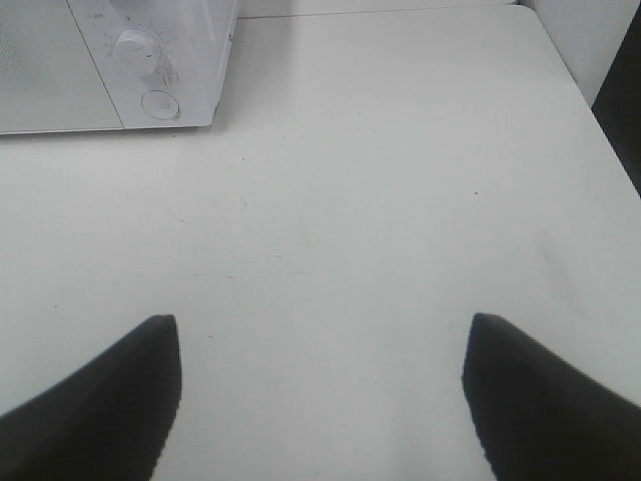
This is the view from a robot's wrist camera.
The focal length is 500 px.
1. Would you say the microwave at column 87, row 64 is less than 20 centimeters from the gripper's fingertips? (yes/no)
no
